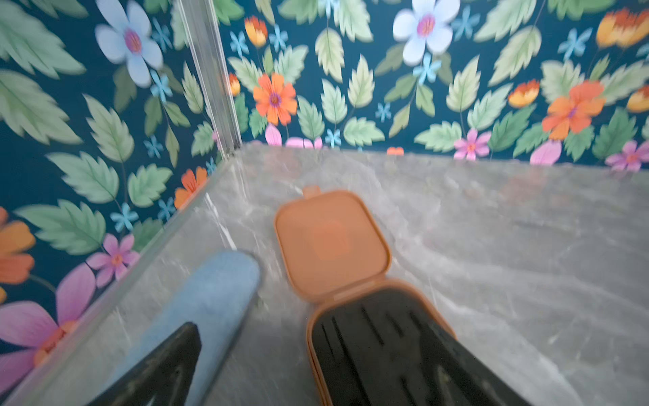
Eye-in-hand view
From the camera's point of view, is the brown case at (329, 243) more than 0.1m away? (Y/N)
Y
From the camera's point of view, is the pale blue oblong case at (210, 301) more than 0.093m away? (Y/N)
Y
From the camera's point of view, is the surface at (232, 72) more than 0.24m away? (Y/N)
Y
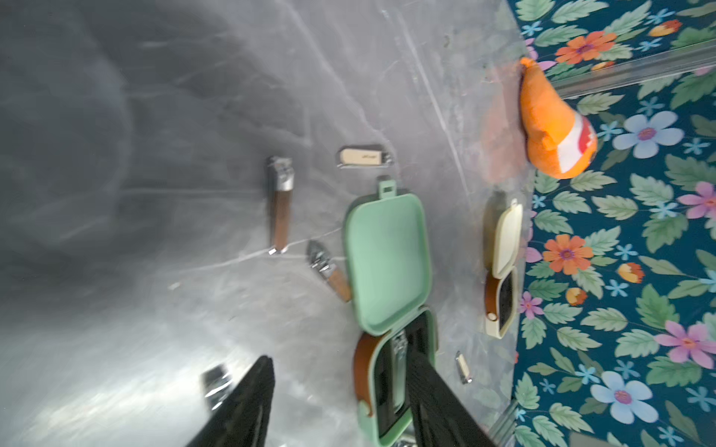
From the camera's point of view, is the mint green case at (388, 262) more than 0.5m away? (Y/N)
N
From the camera's point of view, is the surface at (510, 211) more than 0.9m away? (Y/N)
N
From the camera's point of view, is the surface at (104, 358) more than 0.2m away? (Y/N)
N
